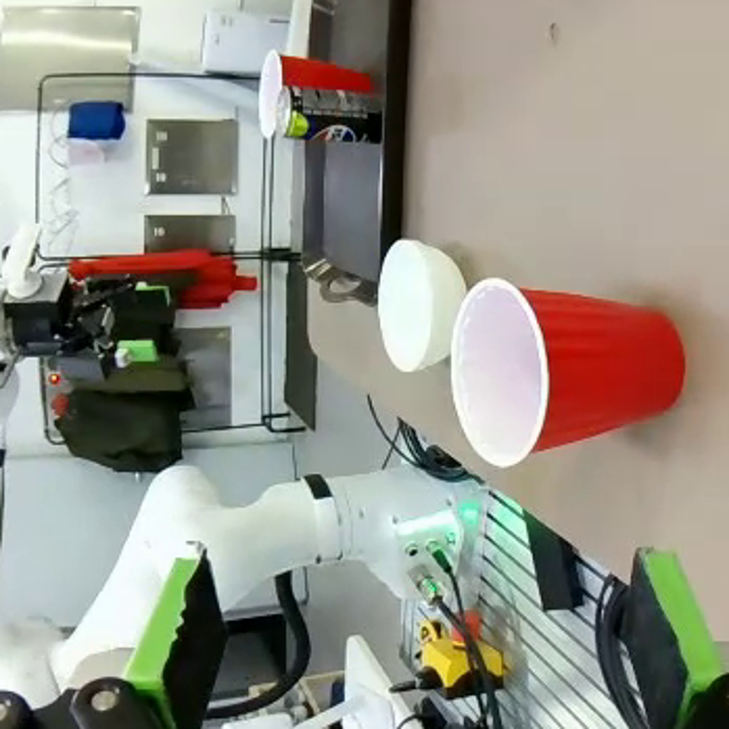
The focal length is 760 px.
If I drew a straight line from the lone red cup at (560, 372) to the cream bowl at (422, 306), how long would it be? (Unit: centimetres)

27

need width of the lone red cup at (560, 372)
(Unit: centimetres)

8

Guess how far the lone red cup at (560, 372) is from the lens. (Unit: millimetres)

353

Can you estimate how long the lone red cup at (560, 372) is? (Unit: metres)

0.13

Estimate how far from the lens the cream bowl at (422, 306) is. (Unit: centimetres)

61

